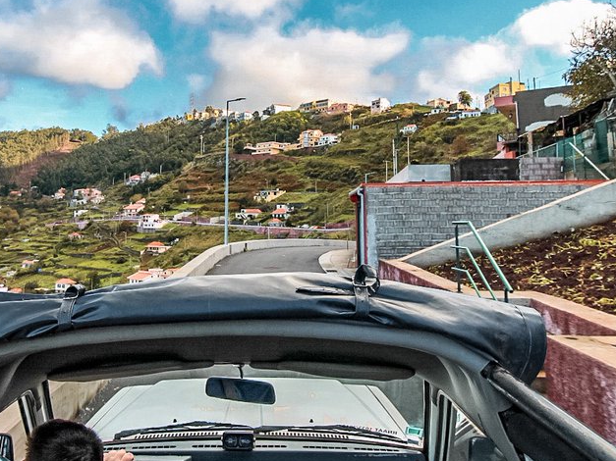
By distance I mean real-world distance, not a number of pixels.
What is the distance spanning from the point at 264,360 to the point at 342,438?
1185 mm

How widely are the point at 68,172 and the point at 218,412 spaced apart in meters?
53.2

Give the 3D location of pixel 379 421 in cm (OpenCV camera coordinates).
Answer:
(42, 117, 372)

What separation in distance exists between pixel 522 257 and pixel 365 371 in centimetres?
1012

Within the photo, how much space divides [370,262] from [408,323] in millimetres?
14646

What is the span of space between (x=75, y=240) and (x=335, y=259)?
25359 millimetres

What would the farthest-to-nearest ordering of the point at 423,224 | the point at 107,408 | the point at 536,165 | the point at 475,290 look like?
the point at 536,165
the point at 423,224
the point at 475,290
the point at 107,408

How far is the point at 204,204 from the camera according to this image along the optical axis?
6382 cm

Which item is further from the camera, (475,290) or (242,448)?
(475,290)

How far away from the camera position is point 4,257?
117ft

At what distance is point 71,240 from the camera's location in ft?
142

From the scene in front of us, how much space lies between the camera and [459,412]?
9.54 ft

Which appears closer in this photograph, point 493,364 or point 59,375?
point 493,364

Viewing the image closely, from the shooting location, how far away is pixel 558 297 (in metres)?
8.43

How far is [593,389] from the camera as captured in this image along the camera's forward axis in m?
5.15

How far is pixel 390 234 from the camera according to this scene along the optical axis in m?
15.5

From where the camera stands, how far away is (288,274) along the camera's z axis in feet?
7.17

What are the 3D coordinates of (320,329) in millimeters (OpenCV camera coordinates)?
(34, 334, 2012)

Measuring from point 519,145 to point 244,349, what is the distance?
45.6 meters

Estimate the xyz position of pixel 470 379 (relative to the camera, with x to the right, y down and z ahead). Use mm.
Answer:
(559, 517, 2154)

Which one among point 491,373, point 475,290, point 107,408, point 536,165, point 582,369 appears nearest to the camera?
point 491,373

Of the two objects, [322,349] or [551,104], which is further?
[551,104]

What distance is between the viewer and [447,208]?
15436mm
